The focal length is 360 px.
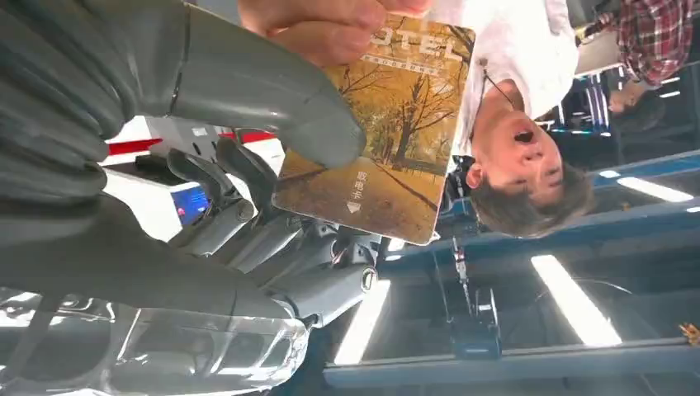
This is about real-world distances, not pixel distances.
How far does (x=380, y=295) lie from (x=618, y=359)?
2048mm

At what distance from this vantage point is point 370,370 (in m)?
2.43

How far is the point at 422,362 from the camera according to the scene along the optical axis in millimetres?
2338

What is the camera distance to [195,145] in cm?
123.9

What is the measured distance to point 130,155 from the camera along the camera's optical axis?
1.33 m

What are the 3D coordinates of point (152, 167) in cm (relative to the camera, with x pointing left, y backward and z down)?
(68.3, -122.3, -11.7)

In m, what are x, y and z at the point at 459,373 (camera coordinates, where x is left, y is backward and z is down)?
(-0.685, -2.239, 1.088)

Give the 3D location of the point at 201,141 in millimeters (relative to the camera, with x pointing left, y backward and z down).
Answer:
(532, -1267, -212)

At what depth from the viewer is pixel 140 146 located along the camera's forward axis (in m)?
1.31

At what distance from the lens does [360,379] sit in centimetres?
245.3

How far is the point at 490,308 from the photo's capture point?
2.07m

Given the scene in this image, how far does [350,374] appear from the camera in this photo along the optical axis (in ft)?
8.13

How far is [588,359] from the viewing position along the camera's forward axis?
2.05 metres
